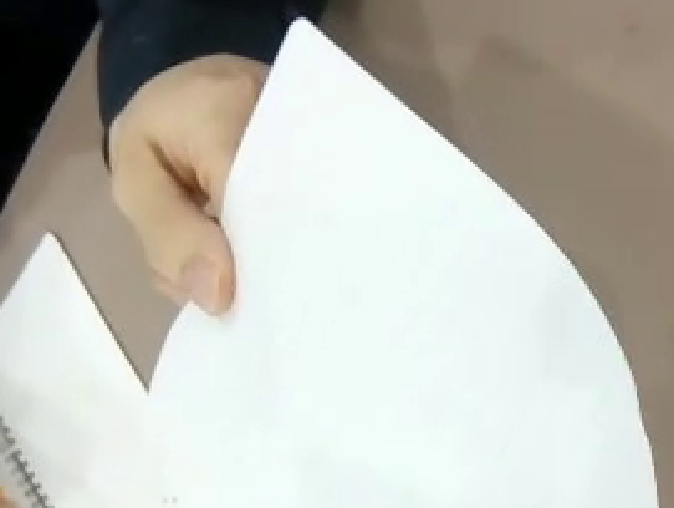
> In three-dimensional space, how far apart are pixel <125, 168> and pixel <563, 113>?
About 15.0 cm.
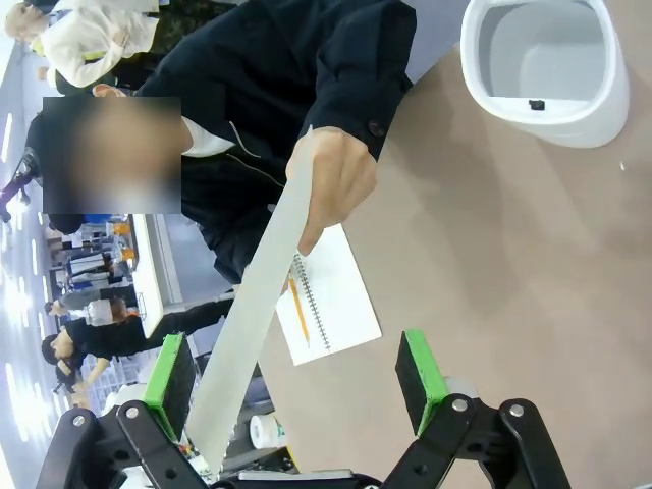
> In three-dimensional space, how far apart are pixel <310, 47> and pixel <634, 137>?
About 40.6 cm.
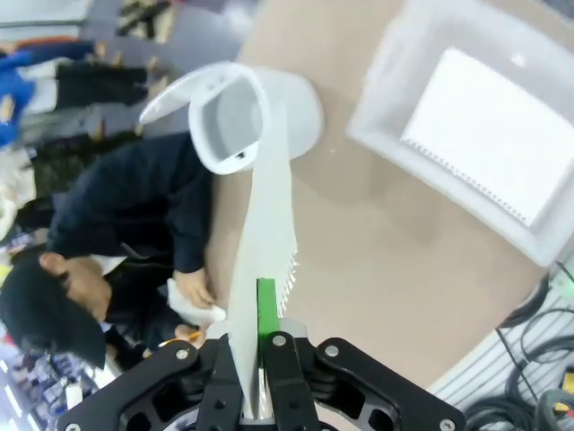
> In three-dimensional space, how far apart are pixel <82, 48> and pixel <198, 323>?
About 277.5 cm.
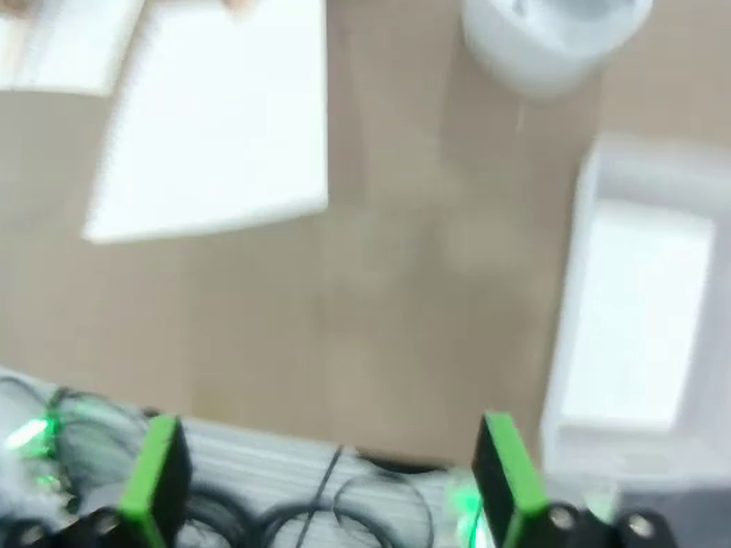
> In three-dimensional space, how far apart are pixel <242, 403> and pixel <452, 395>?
About 21.2 cm.
